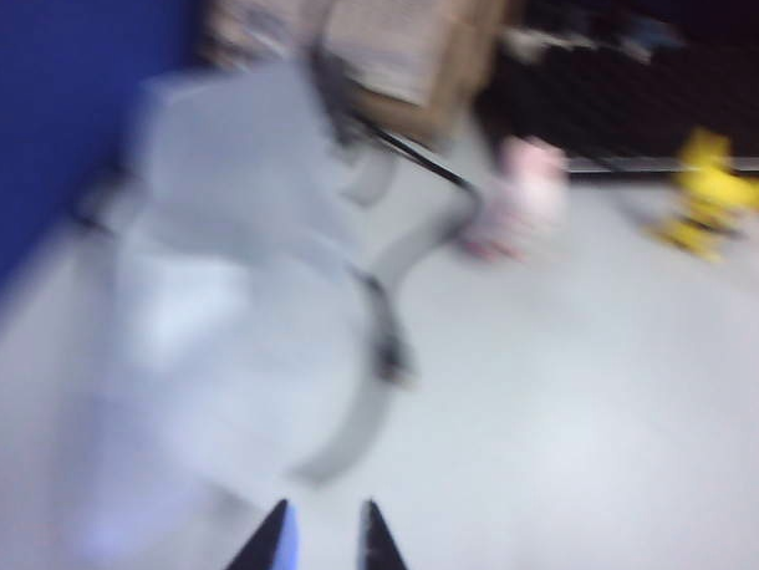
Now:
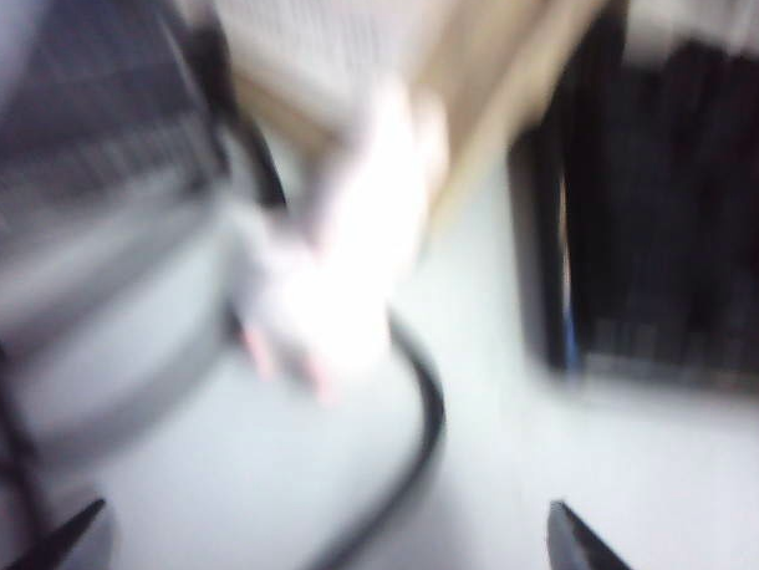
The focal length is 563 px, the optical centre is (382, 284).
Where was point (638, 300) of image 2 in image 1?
[519, 135]
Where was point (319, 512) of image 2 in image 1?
[423, 215]
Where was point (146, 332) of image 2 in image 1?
[346, 181]
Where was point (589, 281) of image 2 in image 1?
[502, 138]
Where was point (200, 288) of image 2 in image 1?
[359, 169]
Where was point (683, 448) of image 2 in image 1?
[556, 193]
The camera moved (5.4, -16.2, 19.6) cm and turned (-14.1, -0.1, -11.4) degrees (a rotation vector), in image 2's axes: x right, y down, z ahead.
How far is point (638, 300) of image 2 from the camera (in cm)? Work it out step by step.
Same point in image 1: (519, 135)
Lens distortion: small
Corrected for the turn = (519, 135) rotated by (14.1, 0.1, 11.4) degrees = (577, 9)
Parallax in y = 9 − 300 = -291 px
Pixels from centre = 9 − 284 = -275 px
Depth = (focal length × move down − pixels from centre × move ahead) / parallax = (563 × (-16.2) − (-275) × 19.6) / (-291) = (-9120.6 − (-5390)) / (-291) = -3730.6 / (-291) = 12.8 cm
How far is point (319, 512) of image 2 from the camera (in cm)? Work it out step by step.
Same point in image 1: (423, 215)
Lens distortion: small
Corrected for the turn = (423, 215) rotated by (14.1, 0.1, 11.4) degrees = (455, 78)
Parallax in y = 78 − 512 = -434 px
Pixels from centre = 78 − 284 = -206 px
Depth = (focal length × move down − pixels from centre × move ahead) / parallax = (563 × (-16.2) − (-206) × 19.6) / (-434) = (-9120.6 − (-4037.6)) / (-434) = -5083 / (-434) = 11.7 cm
